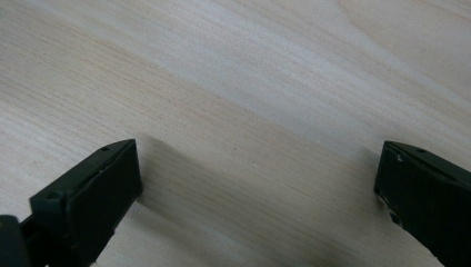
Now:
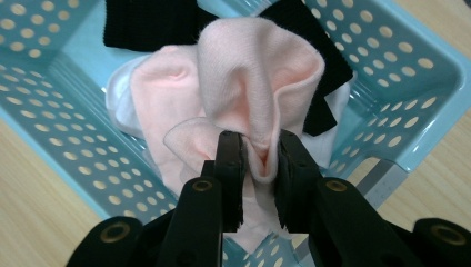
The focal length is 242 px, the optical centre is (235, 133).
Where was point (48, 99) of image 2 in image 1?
out of view
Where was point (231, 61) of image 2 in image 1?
out of view
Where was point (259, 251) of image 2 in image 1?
out of view
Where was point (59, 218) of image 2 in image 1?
out of view
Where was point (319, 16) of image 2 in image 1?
out of view
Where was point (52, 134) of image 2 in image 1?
out of view
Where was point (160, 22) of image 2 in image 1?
out of view
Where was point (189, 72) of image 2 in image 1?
out of view
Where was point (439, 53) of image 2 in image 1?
out of view
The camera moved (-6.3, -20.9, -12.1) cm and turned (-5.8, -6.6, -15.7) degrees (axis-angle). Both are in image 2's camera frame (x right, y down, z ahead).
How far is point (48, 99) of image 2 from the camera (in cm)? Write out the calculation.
Same point in image 1: out of view, so can't triangulate
Depth by eye ≈ 20.6 cm
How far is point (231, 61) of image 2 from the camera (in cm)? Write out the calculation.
Same point in image 1: out of view, so can't triangulate
Depth by eye ≈ 8.2 cm
